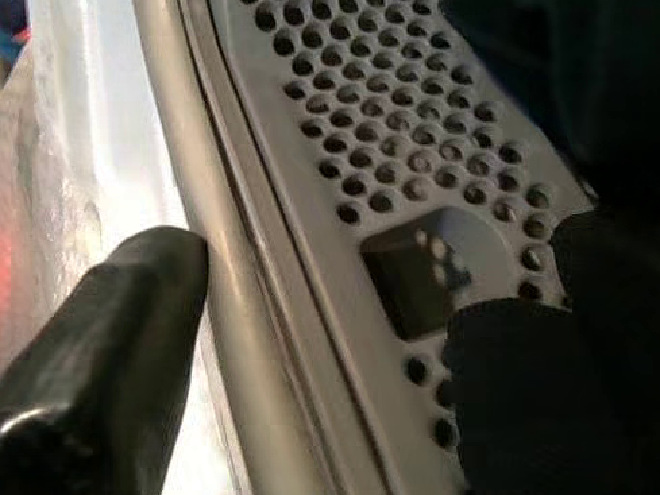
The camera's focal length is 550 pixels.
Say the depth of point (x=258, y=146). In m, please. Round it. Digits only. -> 0.12
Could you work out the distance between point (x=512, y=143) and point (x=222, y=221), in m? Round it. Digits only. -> 0.07
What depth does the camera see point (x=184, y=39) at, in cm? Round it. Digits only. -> 13
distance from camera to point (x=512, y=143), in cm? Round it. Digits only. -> 12
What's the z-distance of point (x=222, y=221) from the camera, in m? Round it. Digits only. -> 0.10
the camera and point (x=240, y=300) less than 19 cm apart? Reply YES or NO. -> YES
